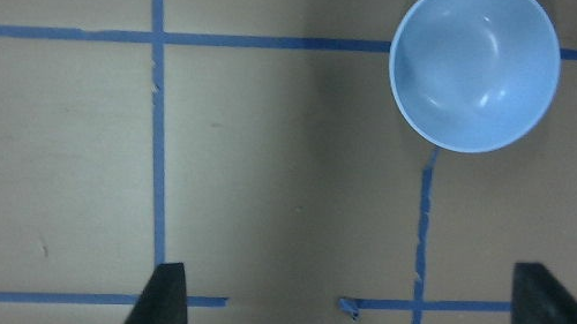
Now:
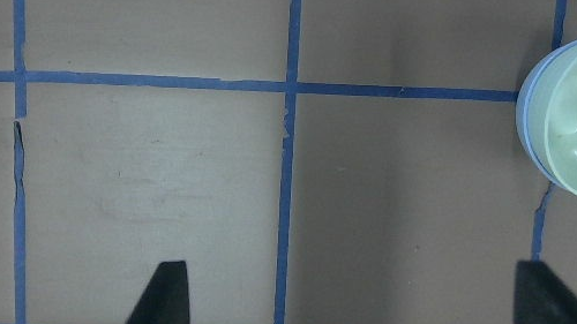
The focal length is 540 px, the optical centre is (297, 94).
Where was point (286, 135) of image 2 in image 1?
[156, 89]
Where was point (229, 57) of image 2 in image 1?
[89, 6]
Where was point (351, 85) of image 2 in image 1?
[222, 36]
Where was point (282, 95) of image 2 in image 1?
[148, 46]
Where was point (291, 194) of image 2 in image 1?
[164, 151]
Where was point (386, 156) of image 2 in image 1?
[262, 111]
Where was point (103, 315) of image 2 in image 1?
out of view
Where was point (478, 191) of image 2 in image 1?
[362, 148]
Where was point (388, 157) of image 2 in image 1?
[265, 112]
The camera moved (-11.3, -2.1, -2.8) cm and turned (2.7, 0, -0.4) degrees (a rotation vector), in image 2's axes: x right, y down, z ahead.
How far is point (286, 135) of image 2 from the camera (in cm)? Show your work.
Match in image 1: (156, 89)
Lens distortion: small
With the camera's turn undone = (156, 89) rotated by (-2.7, 0, 0.4) degrees = (156, 113)
Parallax in x = 156 - 286 = -130 px
Pixels from centre = 156 - 297 = -141 px
Depth = (focal length · move right - pixels from centre · move ahead) / parallax = (540 · (-11.3) - (-141) · (-2.8)) / (-130) = (-6102 - 394.8) / (-130) = -6496.8 / (-130) = 50.0 cm
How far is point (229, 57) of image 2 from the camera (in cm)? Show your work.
Match in image 1: (89, 6)
Lens distortion: small
With the camera's turn undone = (89, 6) rotated by (-2.7, 0, 0.4) degrees = (91, 31)
Parallax in x = 91 - 229 = -138 px
Pixels from centre = 91 - 297 = -206 px
Depth = (focal length · move right - pixels from centre · move ahead) / parallax = (540 · (-11.3) - (-206) · (-2.8)) / (-138) = (-6102 - 576.8) / (-138) = -6678.8 / (-138) = 48.4 cm
